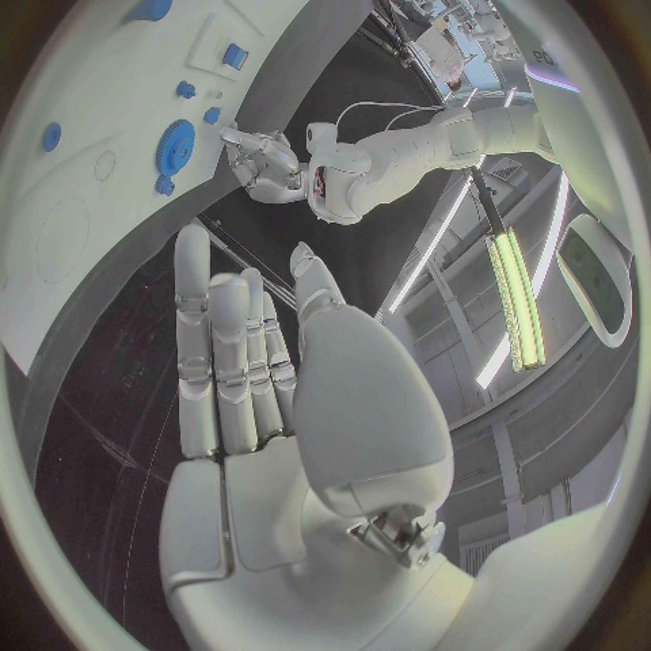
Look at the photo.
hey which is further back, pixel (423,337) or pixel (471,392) Pixel (423,337)
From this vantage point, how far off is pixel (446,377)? About 2.18 m
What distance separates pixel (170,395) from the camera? About 0.56 m
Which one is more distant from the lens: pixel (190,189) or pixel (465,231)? Pixel (465,231)
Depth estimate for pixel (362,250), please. About 1.27 m
